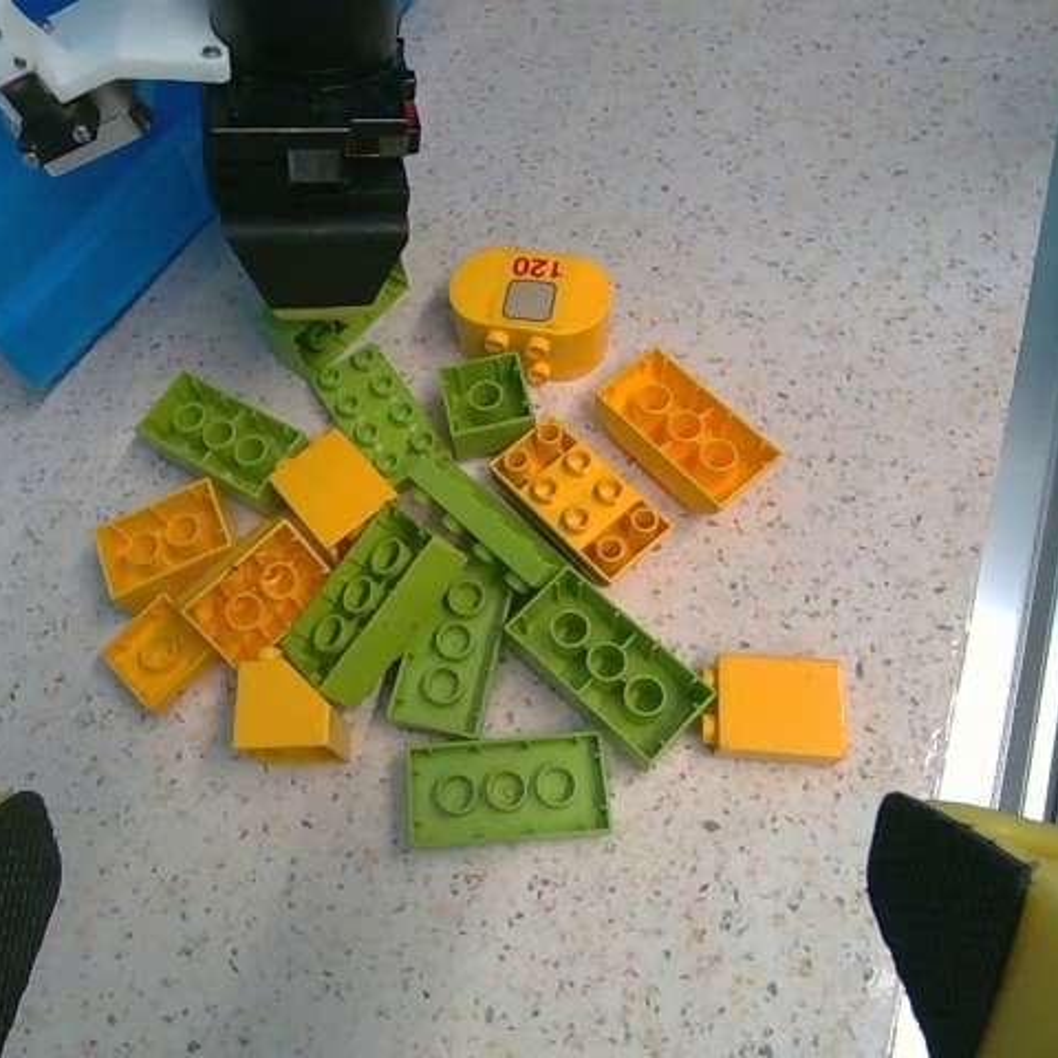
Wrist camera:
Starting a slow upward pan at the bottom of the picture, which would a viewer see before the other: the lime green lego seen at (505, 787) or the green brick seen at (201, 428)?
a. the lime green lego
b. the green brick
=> a
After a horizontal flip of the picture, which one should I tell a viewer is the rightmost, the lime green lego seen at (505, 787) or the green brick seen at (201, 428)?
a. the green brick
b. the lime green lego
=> a
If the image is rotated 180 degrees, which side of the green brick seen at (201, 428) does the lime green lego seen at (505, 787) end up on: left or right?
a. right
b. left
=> b
